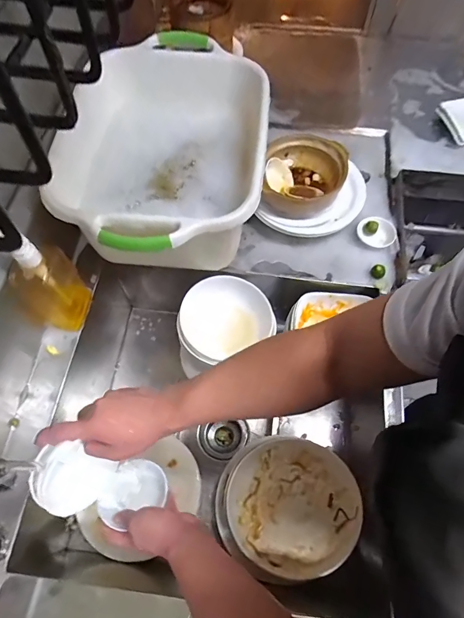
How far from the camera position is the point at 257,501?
621 millimetres

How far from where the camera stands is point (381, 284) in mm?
684

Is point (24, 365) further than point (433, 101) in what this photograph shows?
No

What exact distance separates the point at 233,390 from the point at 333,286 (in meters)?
0.378

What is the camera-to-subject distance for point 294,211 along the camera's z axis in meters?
0.684

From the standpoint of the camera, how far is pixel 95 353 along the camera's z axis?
2.713 ft

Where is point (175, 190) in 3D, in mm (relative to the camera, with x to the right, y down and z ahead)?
(-103, -211, 684)

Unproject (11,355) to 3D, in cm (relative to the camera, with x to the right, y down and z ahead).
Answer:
(-36.6, 8.1, 59.0)

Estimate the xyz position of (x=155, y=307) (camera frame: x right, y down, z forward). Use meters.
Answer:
(-0.189, 0.001, 0.883)

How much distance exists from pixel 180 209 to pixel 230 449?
54.0cm

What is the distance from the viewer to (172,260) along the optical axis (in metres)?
0.687

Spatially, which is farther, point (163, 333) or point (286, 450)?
point (163, 333)

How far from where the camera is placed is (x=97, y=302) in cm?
84.0

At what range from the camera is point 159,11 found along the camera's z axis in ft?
3.790

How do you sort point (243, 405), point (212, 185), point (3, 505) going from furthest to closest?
point (212, 185) → point (3, 505) → point (243, 405)

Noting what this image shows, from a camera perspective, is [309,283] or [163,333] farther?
[163,333]

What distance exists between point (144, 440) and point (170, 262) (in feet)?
1.180

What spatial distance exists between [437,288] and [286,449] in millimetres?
456

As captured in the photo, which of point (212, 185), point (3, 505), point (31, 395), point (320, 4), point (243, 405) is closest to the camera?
point (243, 405)

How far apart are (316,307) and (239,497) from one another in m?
0.392

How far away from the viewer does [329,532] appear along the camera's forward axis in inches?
23.08

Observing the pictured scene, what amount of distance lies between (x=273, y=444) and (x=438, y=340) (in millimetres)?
439

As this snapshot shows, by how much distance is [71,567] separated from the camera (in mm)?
594
